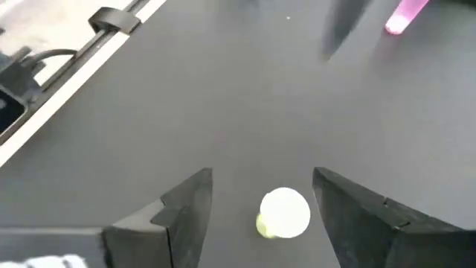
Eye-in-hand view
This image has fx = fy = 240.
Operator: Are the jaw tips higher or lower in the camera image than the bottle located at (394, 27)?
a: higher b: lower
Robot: b
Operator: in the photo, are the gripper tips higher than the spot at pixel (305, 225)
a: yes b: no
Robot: a
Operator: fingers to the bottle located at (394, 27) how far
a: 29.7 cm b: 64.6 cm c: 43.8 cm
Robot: a
